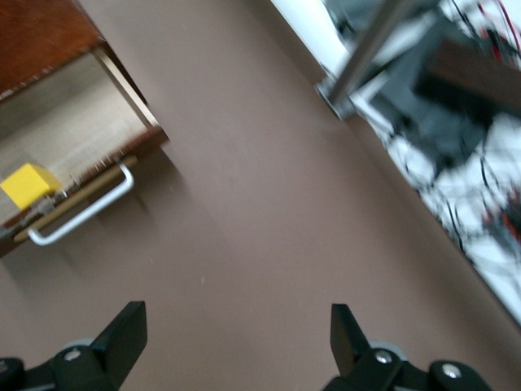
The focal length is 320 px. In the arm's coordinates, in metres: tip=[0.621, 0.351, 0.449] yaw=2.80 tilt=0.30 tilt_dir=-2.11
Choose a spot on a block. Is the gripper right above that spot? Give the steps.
Block: at (28, 184)
Where the gripper would land: (241, 269)
Error right in the picture ≈ -0.295 m
Error up in the picture ≈ 0.130 m
Picture right, in the arm's axes = (cos(yaw), sin(yaw)) = (cos(2.80), sin(2.80)) = (-0.942, 0.335)
Picture up, in the arm's axes = (-sin(yaw), cos(yaw)) = (-0.335, -0.942)
Move = error right * picture right + error up * picture up = -0.295 * (-0.942, 0.335) + 0.130 * (-0.335, -0.942) = (0.234, -0.221) m
Target = tip + move = (0.621, 0.351) + (0.234, -0.221) = (0.855, 0.130) m
Distance to move = sqrt(0.234^2 + (-0.221)^2) = 0.322 m
Lined up (within 0.02 m)? 0.322 >= 0.02, so no
